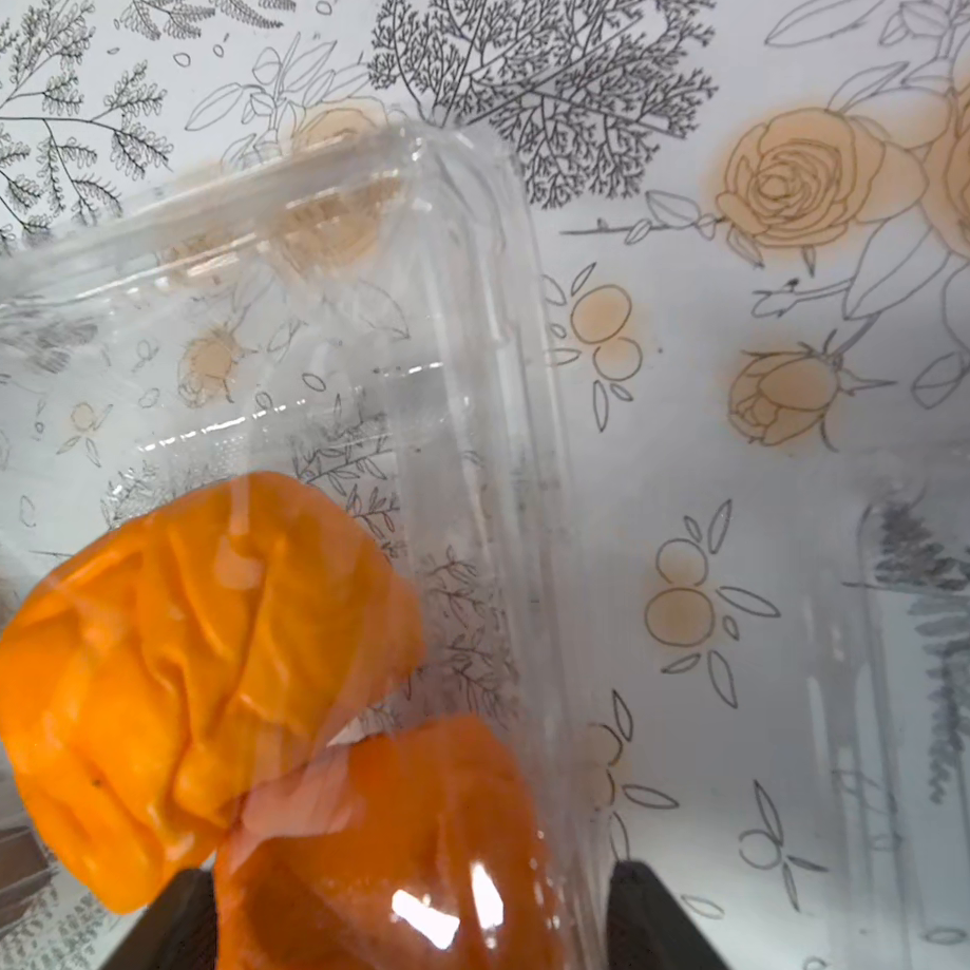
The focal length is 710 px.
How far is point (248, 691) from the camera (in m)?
0.117
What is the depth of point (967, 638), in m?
0.124
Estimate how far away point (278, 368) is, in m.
0.188
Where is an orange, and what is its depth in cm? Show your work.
Position in the image: (205, 644)
Opposite edges: (81, 551), (282, 773)
Size in pixels = √((282 − 81)² + (773 − 551)²) = 299 px
Actual size ≈ 5.4 cm
Distance = focal length × actual size / size in pixels = 710 × 5.4 / 299 = 12.8 cm
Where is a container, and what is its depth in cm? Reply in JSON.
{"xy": [297, 323], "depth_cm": 18.7}
